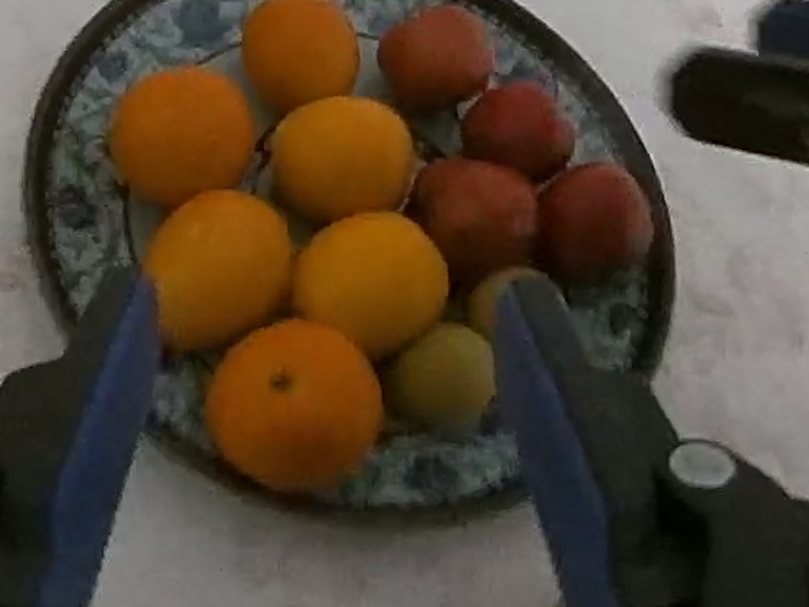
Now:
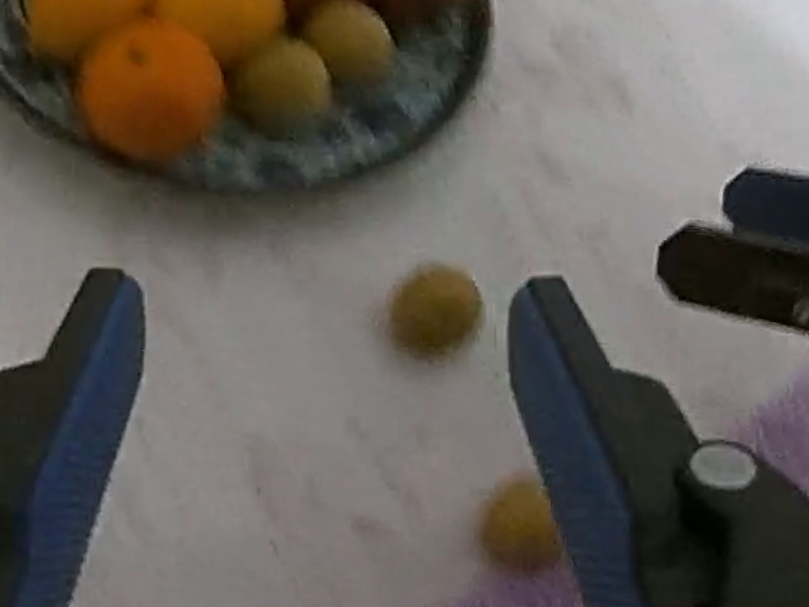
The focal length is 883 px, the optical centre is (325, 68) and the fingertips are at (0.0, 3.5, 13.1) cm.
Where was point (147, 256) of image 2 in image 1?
[281, 572]
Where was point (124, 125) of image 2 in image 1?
[262, 456]
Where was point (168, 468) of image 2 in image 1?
out of view
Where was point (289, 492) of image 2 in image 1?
out of view
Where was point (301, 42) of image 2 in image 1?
[467, 329]
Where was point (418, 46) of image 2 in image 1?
[594, 307]
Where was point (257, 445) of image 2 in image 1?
out of view
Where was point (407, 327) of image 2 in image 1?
out of view
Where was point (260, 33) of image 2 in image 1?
[420, 319]
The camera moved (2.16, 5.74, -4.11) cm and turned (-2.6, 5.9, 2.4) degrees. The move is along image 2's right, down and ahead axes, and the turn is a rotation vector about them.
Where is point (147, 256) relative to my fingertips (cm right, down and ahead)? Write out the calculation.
Same point in image 1: (281, 572)
Lens distortion: too large to triangulate
Depth by eye ≈ 22.0 cm
Right of the camera ≈ -4.6 cm
Down from the camera ≈ 4.8 cm
Offset = (right, down, depth) - fingertips = (-4.6, 4.8, 22.0) - (0.0, 3.5, 13.1) = (-4.6, 1.3, 8.9) cm
Between the fingers? no
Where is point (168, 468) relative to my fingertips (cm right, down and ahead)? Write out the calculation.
Same point in image 1: out of view, so can't triangulate
Depth by eye ≈ 18.9 cm
Right of the camera ≈ -3.7 cm
Down from the camera ≈ 9.3 cm
Offset = (right, down, depth) - fingertips = (-3.7, 9.3, 18.9) - (0.0, 3.5, 13.1) = (-3.7, 5.8, 5.8) cm
Between the fingers? no
